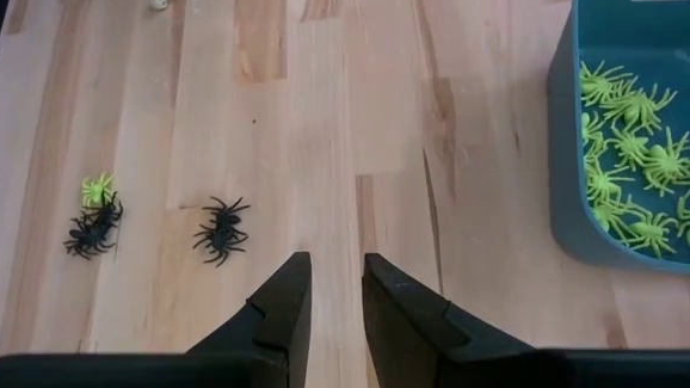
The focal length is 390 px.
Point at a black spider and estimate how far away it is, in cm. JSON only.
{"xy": [96, 222], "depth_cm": 27.1}
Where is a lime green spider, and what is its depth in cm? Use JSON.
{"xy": [96, 189], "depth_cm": 27.8}
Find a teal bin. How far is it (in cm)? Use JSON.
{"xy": [626, 32], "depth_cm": 22.1}
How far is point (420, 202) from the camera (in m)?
0.234
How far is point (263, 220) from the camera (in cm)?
25.0
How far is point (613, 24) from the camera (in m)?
0.218
